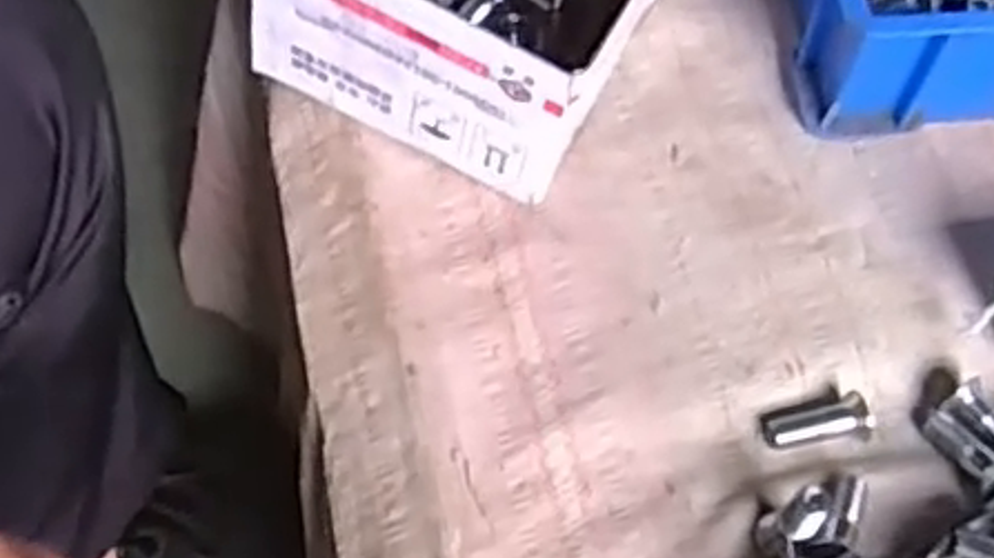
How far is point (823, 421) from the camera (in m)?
0.465
